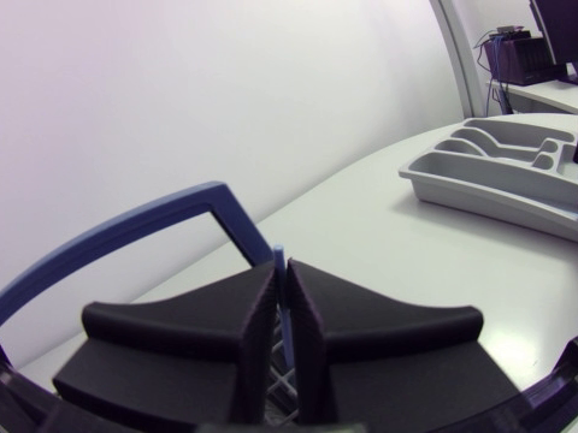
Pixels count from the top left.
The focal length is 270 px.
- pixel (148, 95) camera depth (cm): 42.7
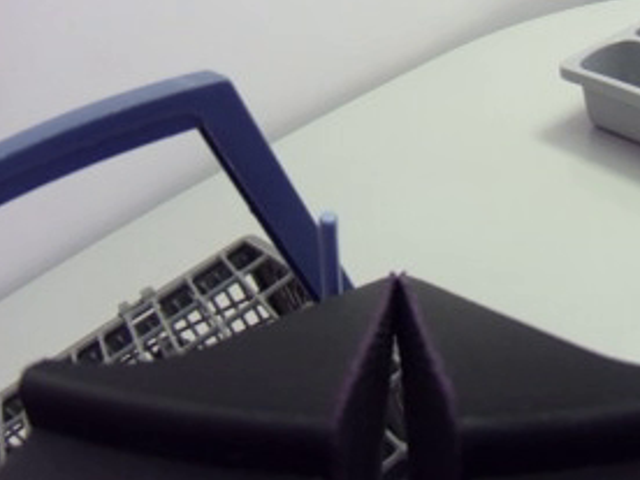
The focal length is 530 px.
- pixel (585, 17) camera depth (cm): 58.5
